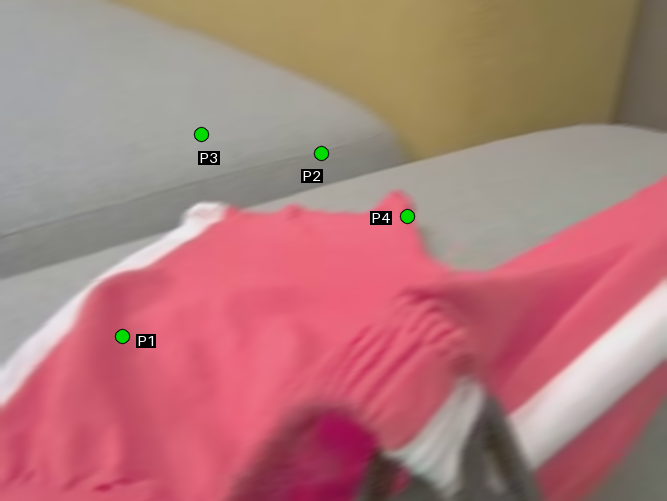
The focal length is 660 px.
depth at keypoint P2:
27.0 inches
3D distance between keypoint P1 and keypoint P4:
7.1 inches
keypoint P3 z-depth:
25.6 inches
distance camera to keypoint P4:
15.6 inches
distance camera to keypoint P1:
11.3 inches
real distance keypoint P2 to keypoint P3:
4.4 inches
